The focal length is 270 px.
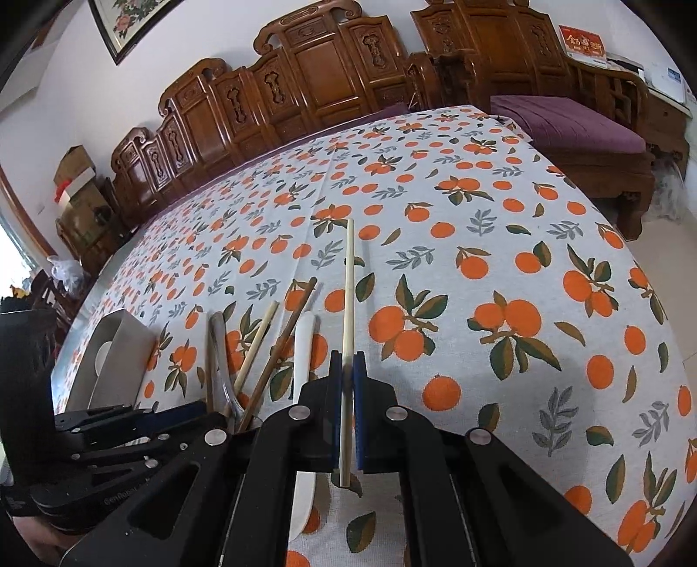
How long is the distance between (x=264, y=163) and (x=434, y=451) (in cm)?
64.8

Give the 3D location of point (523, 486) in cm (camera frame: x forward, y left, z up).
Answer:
(4.4, -4.5, -4.9)

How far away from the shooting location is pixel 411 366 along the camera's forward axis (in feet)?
0.489

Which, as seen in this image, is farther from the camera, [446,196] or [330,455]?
[446,196]

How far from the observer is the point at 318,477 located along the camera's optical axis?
12.3cm

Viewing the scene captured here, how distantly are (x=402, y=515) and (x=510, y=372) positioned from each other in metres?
0.095

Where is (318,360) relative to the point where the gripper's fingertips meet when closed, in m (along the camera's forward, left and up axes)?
(0.044, 0.020, -0.007)

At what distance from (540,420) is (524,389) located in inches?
0.81

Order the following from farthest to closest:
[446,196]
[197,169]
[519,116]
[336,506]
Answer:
[197,169] → [519,116] → [446,196] → [336,506]

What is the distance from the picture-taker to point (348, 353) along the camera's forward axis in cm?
12.8

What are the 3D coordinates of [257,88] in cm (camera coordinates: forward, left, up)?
(94.4, 42.4, 97.4)

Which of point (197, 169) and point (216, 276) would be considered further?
point (197, 169)

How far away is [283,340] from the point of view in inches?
7.55

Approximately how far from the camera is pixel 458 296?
0.546 feet

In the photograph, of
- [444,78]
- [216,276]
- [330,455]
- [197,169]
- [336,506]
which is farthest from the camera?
[197,169]

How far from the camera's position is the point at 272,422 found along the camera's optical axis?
0.073 meters

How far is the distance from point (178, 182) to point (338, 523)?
1.770 m

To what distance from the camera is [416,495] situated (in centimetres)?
4.8

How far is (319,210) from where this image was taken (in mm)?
301

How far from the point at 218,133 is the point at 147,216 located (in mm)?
924

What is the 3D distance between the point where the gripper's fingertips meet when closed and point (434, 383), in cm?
5.0

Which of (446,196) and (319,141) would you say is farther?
(319,141)

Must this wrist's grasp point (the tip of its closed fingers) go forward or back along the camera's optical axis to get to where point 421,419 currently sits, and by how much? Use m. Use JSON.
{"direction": "back", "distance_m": 0.053}

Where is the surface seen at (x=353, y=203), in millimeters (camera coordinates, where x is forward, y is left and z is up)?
(285, -7, 100)

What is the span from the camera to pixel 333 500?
11.2 cm

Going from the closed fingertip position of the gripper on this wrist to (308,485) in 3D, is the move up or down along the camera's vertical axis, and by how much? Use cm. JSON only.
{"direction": "down", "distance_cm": 6.7}

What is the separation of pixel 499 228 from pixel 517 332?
0.097 meters
